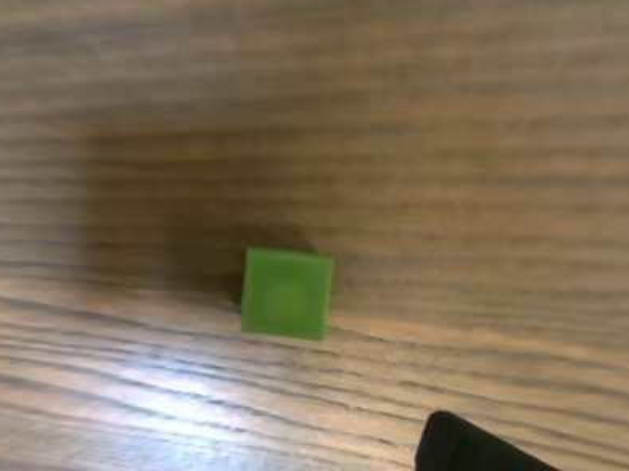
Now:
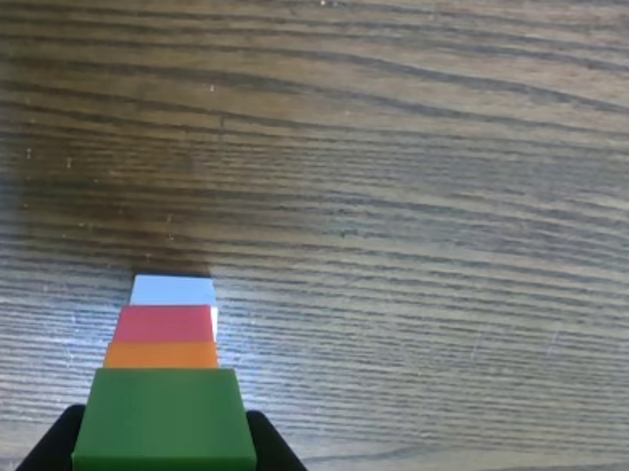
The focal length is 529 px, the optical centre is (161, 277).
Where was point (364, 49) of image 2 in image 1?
[97, 363]
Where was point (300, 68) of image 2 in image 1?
[50, 373]
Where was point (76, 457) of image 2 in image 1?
on the gripper
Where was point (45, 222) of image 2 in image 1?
out of view
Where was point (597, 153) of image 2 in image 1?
[294, 456]
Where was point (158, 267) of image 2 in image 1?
out of view
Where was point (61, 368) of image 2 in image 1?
out of view
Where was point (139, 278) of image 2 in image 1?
out of view
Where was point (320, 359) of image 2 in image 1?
out of view
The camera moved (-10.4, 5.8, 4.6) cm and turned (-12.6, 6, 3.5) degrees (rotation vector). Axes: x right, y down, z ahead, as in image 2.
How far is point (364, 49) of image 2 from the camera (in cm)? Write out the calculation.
Same point in image 1: (97, 363)
Lens distortion: small
Corrected for the turn = (97, 363) rotated by (12.6, -6, -3.5) degrees = (43, 252)
Parallax in x = 43 - 364 = -321 px
Pixels from centre = 43 - 161 = -118 px
Depth = (focal length · move right - pixels from centre · move ahead) / parallax = (529 · (-10.4) - (-118) · 4.6) / (-321) = (-5501.6 - (-542.8)) / (-321) = -4958.8 / (-321) = 15.4 cm
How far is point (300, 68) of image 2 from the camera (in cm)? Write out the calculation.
Same point in image 1: (50, 373)
Lens distortion: small
Corrected for the turn = (50, 373) rotated by (12.6, -6, -3.5) degrees = (-4, 265)
Parallax in x = -4 - 300 = -304 px
Pixels from centre = -4 - 161 = -165 px
Depth = (focal length · move right - pixels from centre · move ahead) / parallax = (529 · (-10.4) - (-165) · 4.6) / (-304) = (-5501.6 - (-759)) / (-304) = -4742.6 / (-304) = 15.6 cm
